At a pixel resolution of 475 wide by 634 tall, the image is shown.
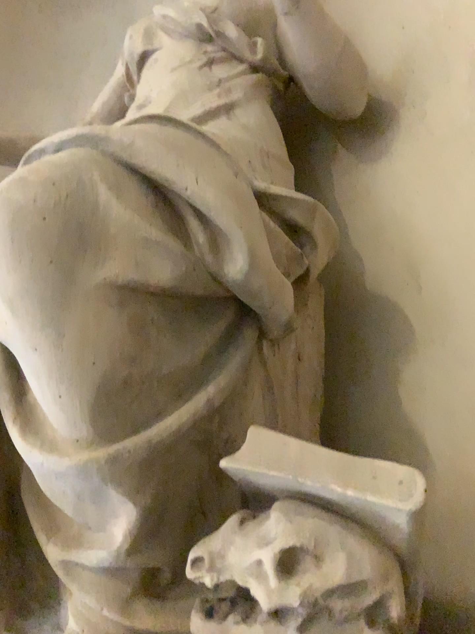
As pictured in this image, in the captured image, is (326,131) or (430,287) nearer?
(430,287)

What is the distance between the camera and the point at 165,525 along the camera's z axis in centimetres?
114

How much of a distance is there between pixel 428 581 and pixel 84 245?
1.30 metres

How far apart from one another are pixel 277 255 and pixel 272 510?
65cm

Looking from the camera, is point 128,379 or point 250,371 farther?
point 250,371

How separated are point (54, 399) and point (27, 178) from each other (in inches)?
16.8

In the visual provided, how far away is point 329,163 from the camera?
2.19 m

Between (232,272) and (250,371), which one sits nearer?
(232,272)

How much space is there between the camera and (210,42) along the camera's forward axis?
188cm

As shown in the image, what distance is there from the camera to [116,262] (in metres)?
1.04

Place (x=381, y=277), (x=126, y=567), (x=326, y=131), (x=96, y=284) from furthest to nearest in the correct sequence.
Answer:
(x=326, y=131) > (x=381, y=277) > (x=126, y=567) > (x=96, y=284)

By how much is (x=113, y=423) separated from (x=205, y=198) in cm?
50

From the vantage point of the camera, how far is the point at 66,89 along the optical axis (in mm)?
3059

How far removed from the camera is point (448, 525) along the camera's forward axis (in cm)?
147

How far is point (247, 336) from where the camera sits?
1.31 m

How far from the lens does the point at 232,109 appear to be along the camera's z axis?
173cm

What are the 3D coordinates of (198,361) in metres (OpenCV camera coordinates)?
(-0.09, 0.11, 1.21)

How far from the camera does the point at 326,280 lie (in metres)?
1.97

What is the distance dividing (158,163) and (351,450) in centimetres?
119

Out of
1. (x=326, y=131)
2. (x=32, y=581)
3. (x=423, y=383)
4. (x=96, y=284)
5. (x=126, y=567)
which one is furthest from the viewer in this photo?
(x=326, y=131)

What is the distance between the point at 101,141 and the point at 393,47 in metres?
1.45

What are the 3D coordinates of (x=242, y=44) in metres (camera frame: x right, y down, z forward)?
(0.01, -0.96, 1.87)

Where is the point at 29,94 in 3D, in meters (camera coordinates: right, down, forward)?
(-1.21, -1.27, 3.04)
